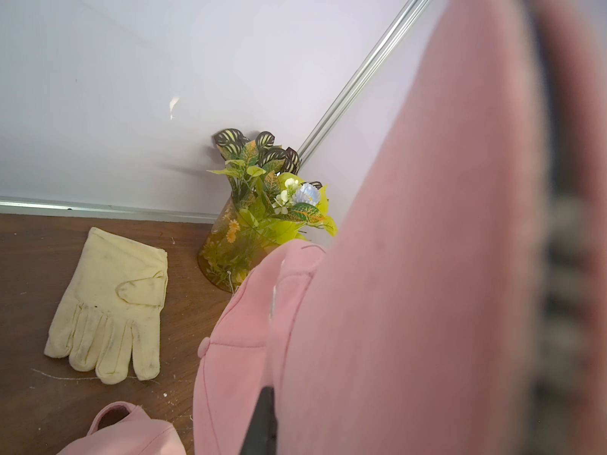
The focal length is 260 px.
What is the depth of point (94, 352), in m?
0.325
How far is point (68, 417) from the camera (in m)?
0.281
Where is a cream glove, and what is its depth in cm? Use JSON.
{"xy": [112, 304], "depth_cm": 38.1}
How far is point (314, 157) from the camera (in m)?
0.727
